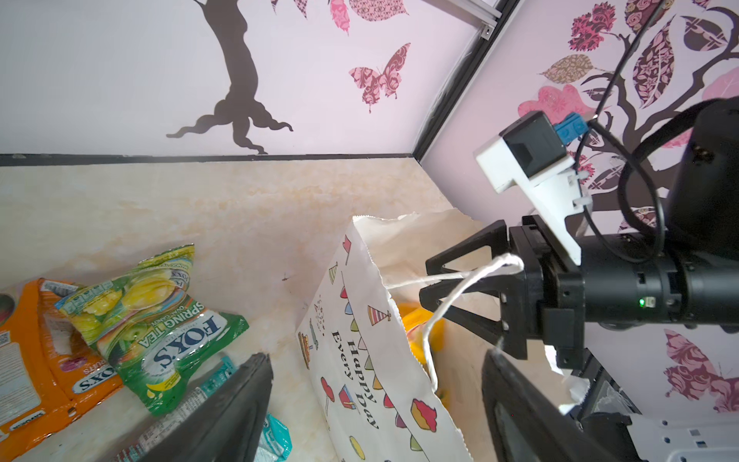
Input: From the camera's point of view, which is nearer: the surface at (198, 112) or the surface at (184, 252)?
(A) the surface at (184, 252)
(B) the surface at (198, 112)
Output: A
Input: From the camera's point of view, which is nearer: the surface at (287, 222) or the surface at (351, 157)?
(A) the surface at (287, 222)
(B) the surface at (351, 157)
Output: A
Input: From the camera's point of view, which is nearer: the surface at (371, 162) or the surface at (655, 436)?
(A) the surface at (655, 436)
(B) the surface at (371, 162)
Output: A
Input: Give me the depth of the surface at (144, 153).
(A) 280 millimetres
(B) 508 millimetres
Output: B
